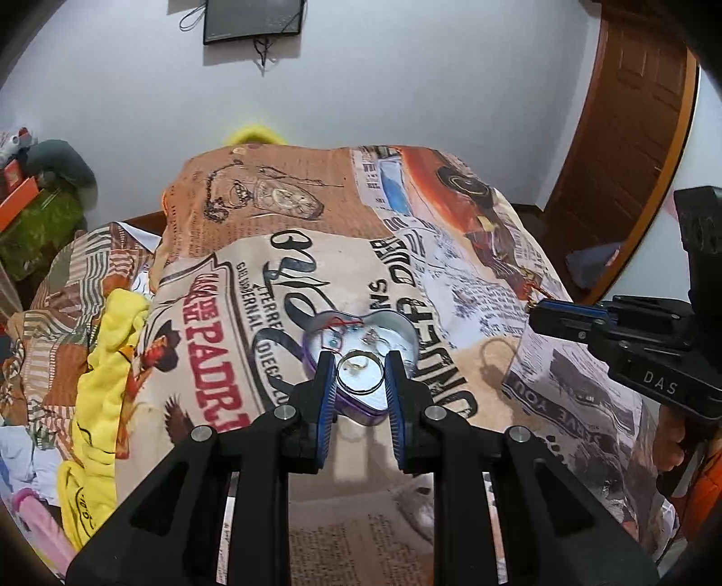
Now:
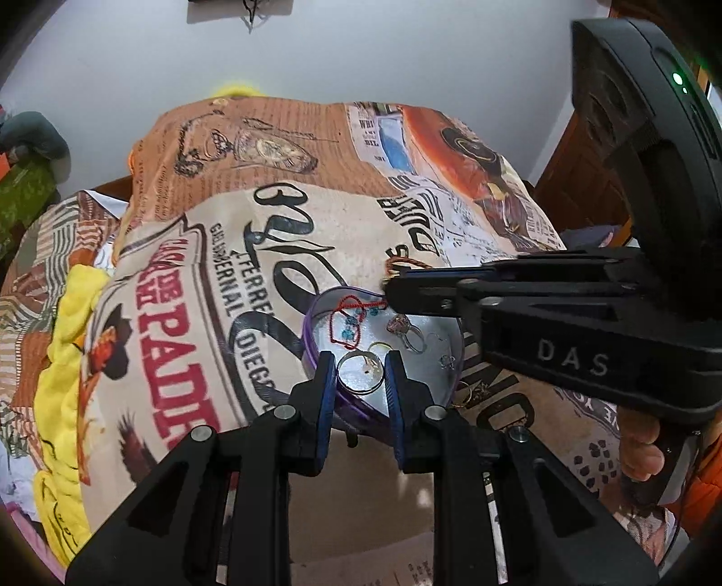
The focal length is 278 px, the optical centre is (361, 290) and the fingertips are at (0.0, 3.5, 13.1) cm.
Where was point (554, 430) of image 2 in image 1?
[498, 422]
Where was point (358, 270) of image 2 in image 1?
[346, 299]
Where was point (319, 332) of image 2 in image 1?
[314, 342]
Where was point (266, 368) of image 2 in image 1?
[276, 367]
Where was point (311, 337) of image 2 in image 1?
[307, 347]
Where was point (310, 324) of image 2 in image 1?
[308, 337]
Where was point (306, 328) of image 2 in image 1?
[304, 340]
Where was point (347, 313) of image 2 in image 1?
[334, 329]
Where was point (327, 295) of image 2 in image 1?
[321, 316]
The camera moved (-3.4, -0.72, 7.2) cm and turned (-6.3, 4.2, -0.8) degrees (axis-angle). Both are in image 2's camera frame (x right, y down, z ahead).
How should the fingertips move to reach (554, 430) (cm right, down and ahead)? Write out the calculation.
Same point in image 1: (498, 422)
Lens distortion: too large to triangulate
Estimated depth ≈ 13.6 cm
Right of the camera ≈ 13.0 cm
Down from the camera ≈ 9.4 cm
From the fingertips = (right, down, depth) - fingertips = (13.0, 9.4, 13.6) - (0.0, 3.5, 13.1) = (13.0, 5.9, 0.5) cm
Between the fingers? no
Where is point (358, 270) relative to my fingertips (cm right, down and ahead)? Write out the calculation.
Same point in image 1: (346, 299)
Lens distortion: small
Without the rotation = (346, 299) rotated by (6.3, -4.2, 0.8) degrees = (325, 268)
Parallax in x = 325 - 358 = -33 px
Pixels from centre = 325 - 361 = -36 px
Depth = (focal length * move right - pixels from centre * move ahead) / parallax = (278 * (-3.4) - (-36) * 7.2) / (-33) = (-945.2 - (-259.2)) / (-33) = -686 / (-33) = 20.8 cm
Right of the camera = (x - centre x) * depth / focal length = (358 - 361) * 20.8 / 278 = -0.2 cm
Down from the camera = (y - centre y) * depth / focal length = (270 - 290) * 20.8 / 278 = -1.5 cm
From the fingertips = (right, down, depth) - fingertips = (-0.2, -1.5, 20.8) - (0.0, 3.5, 13.1) = (-0.2, -5.0, 7.7) cm
Between the fingers? no
